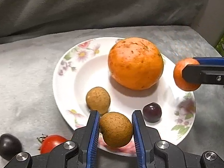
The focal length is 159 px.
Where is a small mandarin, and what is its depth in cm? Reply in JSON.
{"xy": [178, 74], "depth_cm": 15.8}
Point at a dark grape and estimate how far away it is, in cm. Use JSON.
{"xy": [152, 112], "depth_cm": 17.6}
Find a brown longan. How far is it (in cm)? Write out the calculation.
Location: (98, 96)
Edges: (86, 93), (109, 106)
Size in pixels = √((109 - 86)² + (106 - 93)²) = 26 px
True size ≈ 2.8 cm
Distance from the camera = focal length × true size / size in pixels = 159 × 2.8 / 26 = 17.1 cm
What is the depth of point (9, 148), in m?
0.111
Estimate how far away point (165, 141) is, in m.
0.080
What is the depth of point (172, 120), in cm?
17.4
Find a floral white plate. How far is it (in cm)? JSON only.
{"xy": [73, 83], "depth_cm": 18.1}
